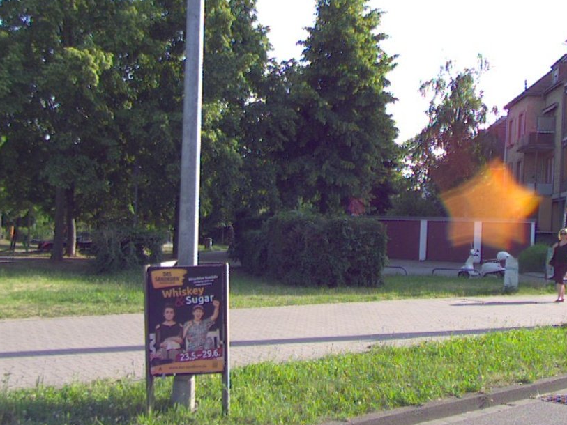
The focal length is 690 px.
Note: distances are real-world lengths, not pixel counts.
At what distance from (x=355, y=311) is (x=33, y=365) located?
6899 millimetres

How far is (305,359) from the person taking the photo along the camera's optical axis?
25.3 ft

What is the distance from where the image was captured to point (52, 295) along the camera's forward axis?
12.2m

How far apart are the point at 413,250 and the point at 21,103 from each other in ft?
77.8

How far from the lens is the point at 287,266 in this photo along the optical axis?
18885 millimetres

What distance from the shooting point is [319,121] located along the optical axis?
2593 centimetres

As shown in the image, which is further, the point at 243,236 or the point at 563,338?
the point at 243,236

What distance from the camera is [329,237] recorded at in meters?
18.4

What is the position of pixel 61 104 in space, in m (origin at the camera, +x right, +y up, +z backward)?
(-7.26, 3.40, -22.54)

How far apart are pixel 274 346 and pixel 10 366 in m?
3.20

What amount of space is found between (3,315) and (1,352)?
2875mm

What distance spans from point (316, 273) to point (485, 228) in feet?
70.6

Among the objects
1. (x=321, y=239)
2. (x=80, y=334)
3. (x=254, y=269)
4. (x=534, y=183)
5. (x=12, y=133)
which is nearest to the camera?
(x=80, y=334)

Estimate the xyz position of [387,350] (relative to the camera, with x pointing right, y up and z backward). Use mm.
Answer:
(1265, -1634, -8482)

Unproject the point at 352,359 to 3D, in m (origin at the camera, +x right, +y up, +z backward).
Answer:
(0.78, -1.60, -7.81)

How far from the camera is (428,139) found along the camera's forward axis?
52.3 meters

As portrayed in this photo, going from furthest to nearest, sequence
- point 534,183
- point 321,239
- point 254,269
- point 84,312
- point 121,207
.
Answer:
point 534,183
point 121,207
point 254,269
point 321,239
point 84,312

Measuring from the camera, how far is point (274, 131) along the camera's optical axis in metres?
24.6

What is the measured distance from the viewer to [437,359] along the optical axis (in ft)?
27.1

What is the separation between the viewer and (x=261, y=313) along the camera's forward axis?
11.4 m

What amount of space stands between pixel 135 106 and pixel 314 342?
655 inches

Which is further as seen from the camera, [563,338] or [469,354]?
[563,338]

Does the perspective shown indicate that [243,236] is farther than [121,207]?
No
